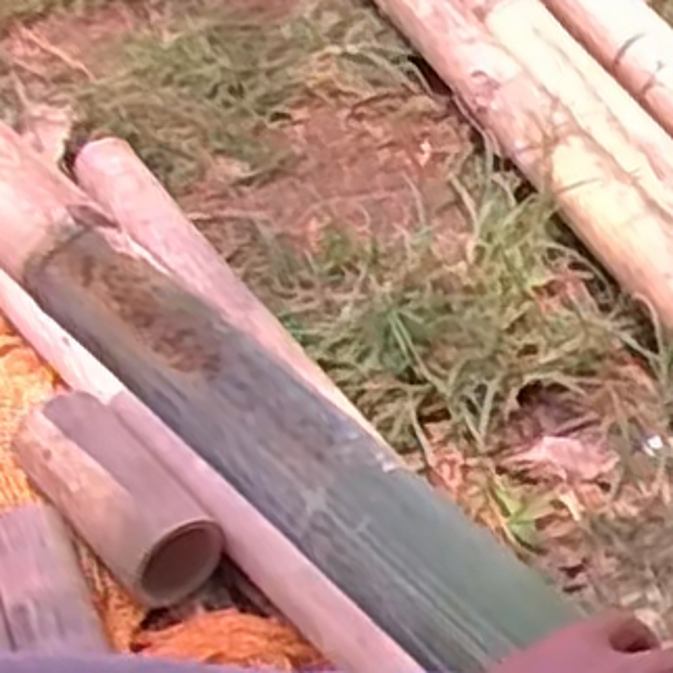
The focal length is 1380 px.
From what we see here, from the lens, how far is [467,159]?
132.2 cm

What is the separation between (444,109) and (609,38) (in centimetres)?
20.1

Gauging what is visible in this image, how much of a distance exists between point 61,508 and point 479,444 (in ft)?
1.029

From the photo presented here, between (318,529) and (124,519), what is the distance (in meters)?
0.319

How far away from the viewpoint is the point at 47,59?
5.139 ft

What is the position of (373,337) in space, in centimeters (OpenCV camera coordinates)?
(2.9, 0.1, 110.1)

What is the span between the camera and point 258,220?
4.272 feet

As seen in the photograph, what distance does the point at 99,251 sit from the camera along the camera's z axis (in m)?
0.781

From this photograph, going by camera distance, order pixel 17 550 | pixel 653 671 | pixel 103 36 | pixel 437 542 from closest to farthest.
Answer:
pixel 653 671
pixel 437 542
pixel 17 550
pixel 103 36

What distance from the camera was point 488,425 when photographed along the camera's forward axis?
3.529ft

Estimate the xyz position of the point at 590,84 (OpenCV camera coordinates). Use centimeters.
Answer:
(24.1, -23.9, 129.5)

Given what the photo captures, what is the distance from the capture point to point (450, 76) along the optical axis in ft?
4.416

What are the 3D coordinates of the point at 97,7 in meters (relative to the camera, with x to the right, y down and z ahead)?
(-0.279, -0.386, 1.643)

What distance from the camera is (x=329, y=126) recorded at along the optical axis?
4.620ft

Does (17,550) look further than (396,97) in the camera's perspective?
No

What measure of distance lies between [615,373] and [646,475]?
104 millimetres

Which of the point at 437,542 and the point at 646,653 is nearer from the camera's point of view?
the point at 646,653

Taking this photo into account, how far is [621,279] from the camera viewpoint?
109.8 cm

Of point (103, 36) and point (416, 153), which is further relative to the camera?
point (103, 36)

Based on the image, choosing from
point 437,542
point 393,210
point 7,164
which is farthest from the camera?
point 393,210

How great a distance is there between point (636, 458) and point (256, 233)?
42.6 centimetres

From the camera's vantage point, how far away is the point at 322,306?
1.167 m

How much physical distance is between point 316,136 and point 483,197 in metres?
0.206
